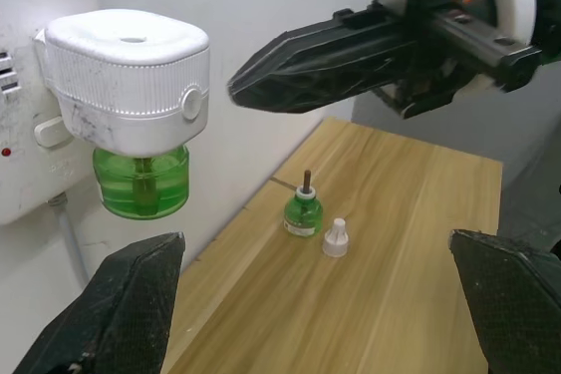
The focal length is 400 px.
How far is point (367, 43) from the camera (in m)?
0.149
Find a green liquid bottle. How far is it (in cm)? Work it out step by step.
Location: (141, 188)
Endpoints: (98, 184), (187, 181)
Size in pixels = √((187 − 98)² + (184 − 181)²) = 89 px
Physical size ≈ 4.0 cm
Distance from the camera = focal length × physical size / size in pixels = 400 × 4.0 / 89 = 18.0 cm
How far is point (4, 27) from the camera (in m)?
0.152
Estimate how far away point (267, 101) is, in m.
0.154
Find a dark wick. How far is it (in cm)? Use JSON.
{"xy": [305, 183], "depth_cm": 42.3}
